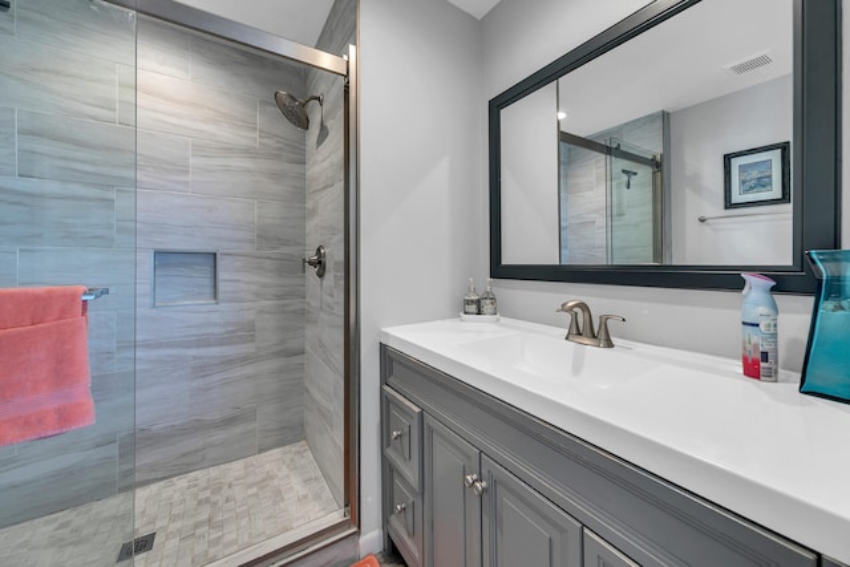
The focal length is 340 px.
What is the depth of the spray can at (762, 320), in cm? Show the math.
Endpoints: (759, 274), (760, 380)
True size ≈ 23.6 cm
Size in the image = √((760 - 759)² + (380 - 274)²) = 106 px
Depth = focal length × true size / size in the image = 340 × 23.6 / 106 = 75.7 cm
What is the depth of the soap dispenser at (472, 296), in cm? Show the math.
Endpoints: (471, 277), (471, 315)
True size ≈ 16.6 cm
Size in the image = 315 - 277 = 38 px
Depth = focal length × true size / size in the image = 340 × 16.6 / 38 = 148.5 cm
